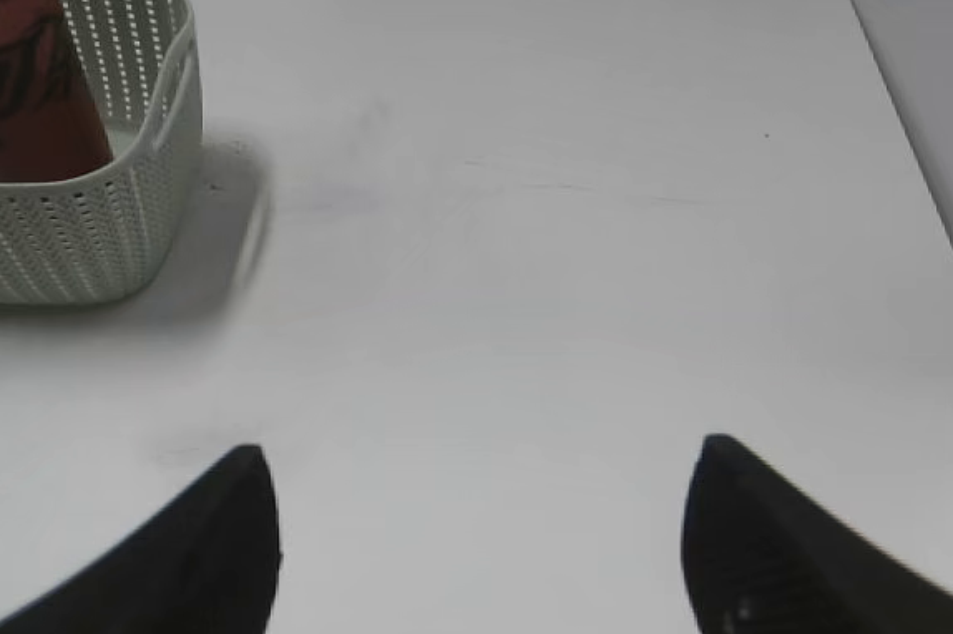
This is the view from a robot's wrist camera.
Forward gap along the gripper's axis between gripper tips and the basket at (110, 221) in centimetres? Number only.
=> 22.4
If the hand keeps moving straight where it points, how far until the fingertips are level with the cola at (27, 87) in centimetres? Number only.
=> 23.7
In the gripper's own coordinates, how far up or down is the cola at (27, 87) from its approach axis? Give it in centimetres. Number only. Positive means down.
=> -3.0
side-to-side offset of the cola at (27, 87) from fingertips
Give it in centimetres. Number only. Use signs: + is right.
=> -17.5
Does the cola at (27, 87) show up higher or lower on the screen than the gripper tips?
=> higher
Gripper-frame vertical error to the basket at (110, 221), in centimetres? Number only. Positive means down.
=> 2.0
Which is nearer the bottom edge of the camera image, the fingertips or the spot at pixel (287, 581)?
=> the spot at pixel (287, 581)
